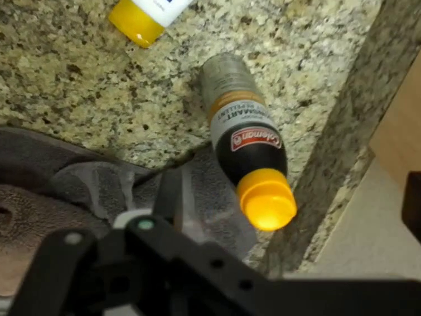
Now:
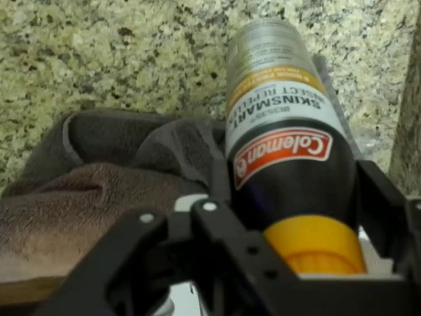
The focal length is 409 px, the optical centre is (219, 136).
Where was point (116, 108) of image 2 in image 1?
[43, 131]
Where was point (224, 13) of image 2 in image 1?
[170, 79]
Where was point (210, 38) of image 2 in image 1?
[151, 96]
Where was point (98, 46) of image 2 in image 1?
[43, 74]
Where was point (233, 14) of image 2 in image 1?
[178, 82]
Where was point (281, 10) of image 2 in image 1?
hidden
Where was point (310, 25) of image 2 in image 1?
hidden
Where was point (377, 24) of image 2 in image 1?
[293, 123]
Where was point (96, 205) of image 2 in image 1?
[2, 232]
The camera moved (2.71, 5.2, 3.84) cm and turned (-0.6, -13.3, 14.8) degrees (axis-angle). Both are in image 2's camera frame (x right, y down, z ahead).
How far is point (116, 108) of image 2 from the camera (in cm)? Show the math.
In image 1: (43, 131)
Lens distortion: small
With the camera's turn undone = (43, 131) rotated by (0.6, 13.3, -14.8) degrees = (150, 158)
Shift in y = 158 - 108 = 50 px
Pixels from centre = 158 - 136 = 22 px
Depth = (focal length * move down - pixels from centre * move ahead) / shift = (409 * 5.2 - 22 * 3.84) / 50 = (2126.8 - 84.48) / 50 = 2042.32 / 50 = 40.8 cm
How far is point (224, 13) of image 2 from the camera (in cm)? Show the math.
In image 1: (170, 79)
Lens distortion: small
With the camera's turn undone = (170, 79) rotated by (0.6, 13.3, -14.8) degrees = (251, 77)
Shift in y = 77 - 13 = 64 px
Pixels from centre = 77 - 136 = -59 px
Depth = (focal length * move down - pixels from centre * move ahead) / shift = (409 * 5.2 - (-59) * 3.84) / 64 = (2126.8 - (-226.56)) / 64 = 2353.36 / 64 = 36.8 cm
